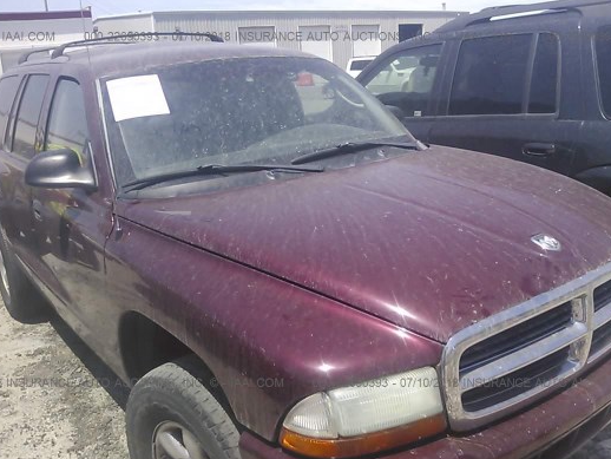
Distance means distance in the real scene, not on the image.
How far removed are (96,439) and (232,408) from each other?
1.70 meters

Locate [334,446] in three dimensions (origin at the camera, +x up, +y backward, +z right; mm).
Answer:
(-584, -1657, 78)

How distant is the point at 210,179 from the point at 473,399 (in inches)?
55.7

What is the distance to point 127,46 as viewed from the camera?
352 cm

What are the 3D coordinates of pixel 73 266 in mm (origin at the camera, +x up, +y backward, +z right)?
(-175, -2958, -1107)

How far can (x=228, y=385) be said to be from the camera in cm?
187

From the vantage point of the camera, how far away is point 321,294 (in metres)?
1.83

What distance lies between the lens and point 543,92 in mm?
3917

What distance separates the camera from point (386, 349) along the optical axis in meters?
1.67

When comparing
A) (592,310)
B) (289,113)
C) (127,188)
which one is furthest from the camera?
(289,113)

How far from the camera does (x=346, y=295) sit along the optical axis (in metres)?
1.80

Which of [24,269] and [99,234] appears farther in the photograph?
[24,269]

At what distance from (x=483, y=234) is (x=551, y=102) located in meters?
2.16

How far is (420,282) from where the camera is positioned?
1.84 meters

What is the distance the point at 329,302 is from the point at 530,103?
278cm

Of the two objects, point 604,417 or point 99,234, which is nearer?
point 604,417

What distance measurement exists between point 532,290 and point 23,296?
156 inches

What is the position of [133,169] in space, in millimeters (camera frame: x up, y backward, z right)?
(258, -2675, -738)

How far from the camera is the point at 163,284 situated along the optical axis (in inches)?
85.2

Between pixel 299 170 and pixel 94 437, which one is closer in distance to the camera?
pixel 299 170

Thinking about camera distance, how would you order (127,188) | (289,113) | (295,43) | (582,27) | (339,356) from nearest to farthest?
(339,356)
(127,188)
(289,113)
(582,27)
(295,43)

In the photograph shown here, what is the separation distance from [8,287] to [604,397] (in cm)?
424

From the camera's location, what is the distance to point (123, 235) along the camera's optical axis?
2.49 meters
